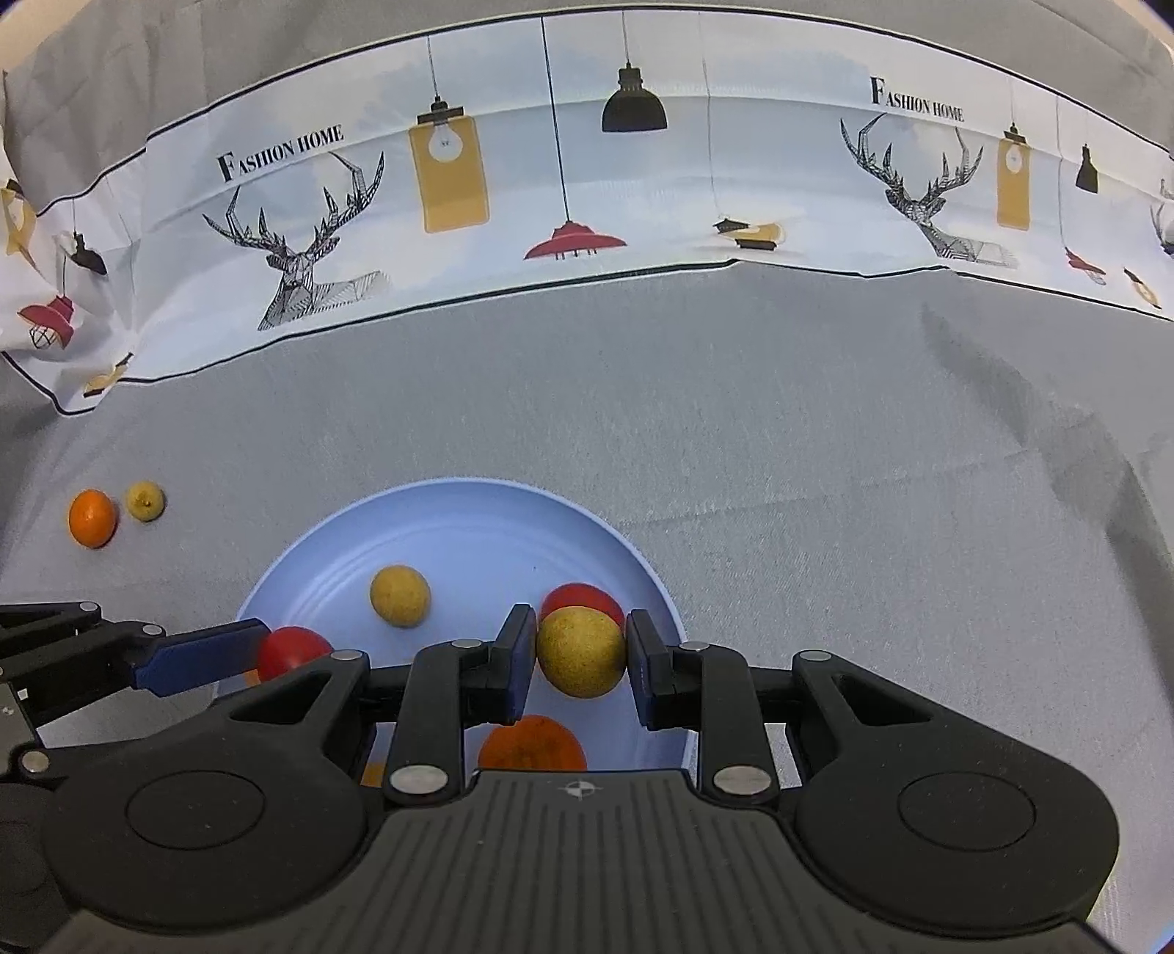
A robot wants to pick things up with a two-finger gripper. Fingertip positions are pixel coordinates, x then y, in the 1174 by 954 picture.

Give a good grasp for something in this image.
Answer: [[125, 534], [181, 486]]

